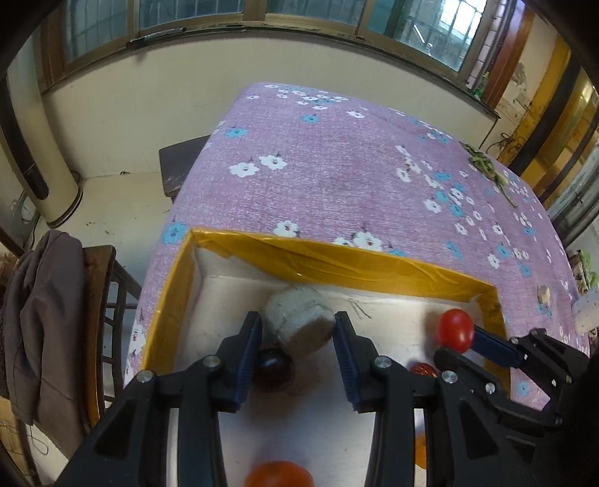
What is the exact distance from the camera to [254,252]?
118 mm

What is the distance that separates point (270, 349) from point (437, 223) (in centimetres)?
21.4

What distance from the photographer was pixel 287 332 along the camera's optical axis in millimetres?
100

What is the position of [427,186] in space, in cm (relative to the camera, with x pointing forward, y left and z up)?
(24.6, -16.6, 8.9)

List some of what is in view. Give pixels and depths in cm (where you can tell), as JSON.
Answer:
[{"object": "yellow-rimmed white box", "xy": [337, 260], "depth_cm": 12.5}, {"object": "pale grey-brown fruit", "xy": [298, 326], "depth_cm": 10.1}, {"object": "jacket", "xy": [41, 326]}, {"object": "dark plum", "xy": [273, 369], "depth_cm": 10.3}]

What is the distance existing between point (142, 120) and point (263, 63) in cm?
70.0

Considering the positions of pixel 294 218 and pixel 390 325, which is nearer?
pixel 390 325

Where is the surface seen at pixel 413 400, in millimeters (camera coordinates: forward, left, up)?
(55, -37, -45)

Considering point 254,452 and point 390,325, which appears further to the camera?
point 390,325

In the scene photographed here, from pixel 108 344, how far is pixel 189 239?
1.858 ft

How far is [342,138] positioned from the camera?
0.831 feet

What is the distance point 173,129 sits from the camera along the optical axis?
0.953 metres

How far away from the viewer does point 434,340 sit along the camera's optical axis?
0.145 meters

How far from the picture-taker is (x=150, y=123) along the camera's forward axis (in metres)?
0.886

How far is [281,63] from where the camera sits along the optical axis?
716 millimetres

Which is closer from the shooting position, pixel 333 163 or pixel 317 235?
pixel 317 235

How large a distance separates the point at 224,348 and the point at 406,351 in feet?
0.396

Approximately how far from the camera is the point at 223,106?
0.885 meters
